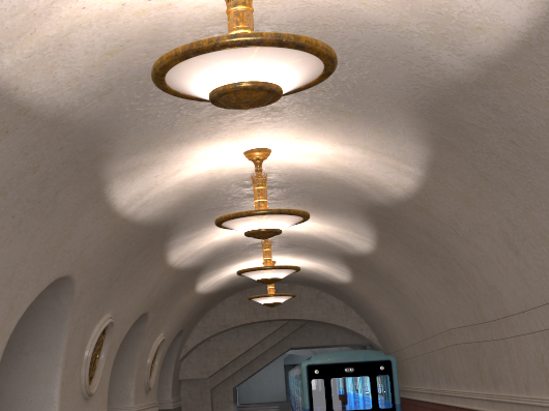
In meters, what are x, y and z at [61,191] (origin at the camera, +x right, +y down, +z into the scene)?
(-1.88, -0.13, 7.99)

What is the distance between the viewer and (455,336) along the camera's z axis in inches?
555

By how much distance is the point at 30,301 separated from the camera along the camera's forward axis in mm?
9114

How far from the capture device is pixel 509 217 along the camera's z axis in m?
8.68

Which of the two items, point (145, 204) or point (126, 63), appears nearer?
point (126, 63)

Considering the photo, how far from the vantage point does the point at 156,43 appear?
6324 mm

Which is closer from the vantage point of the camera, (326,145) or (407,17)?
(407,17)

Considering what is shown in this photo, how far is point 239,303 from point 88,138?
55.2ft

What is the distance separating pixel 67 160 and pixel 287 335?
1870cm

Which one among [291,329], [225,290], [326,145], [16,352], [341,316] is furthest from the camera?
[291,329]

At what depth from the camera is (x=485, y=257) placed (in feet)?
33.7

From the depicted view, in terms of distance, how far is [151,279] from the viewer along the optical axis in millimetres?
14340

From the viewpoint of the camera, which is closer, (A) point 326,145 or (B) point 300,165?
(A) point 326,145

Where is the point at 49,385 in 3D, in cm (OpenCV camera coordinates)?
(-281, 225, 1123)

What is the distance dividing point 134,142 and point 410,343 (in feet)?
38.4

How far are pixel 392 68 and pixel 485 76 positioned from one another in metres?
0.80

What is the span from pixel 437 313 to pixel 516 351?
3705 millimetres

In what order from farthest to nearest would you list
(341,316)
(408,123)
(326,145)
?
(341,316) > (326,145) > (408,123)

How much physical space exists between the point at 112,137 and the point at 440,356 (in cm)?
967

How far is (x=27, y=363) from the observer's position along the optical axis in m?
11.2

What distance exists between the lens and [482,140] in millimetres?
7576

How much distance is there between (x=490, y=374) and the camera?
40.8 ft

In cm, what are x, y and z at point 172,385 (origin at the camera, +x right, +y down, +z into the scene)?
(-259, 458, 2311)
